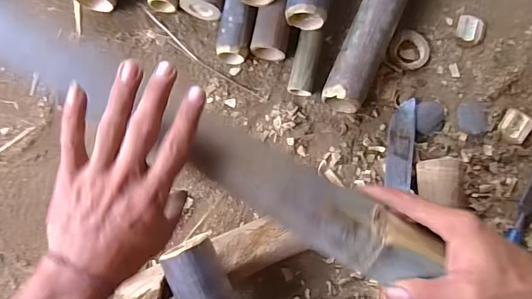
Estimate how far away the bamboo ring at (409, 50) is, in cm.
66.4
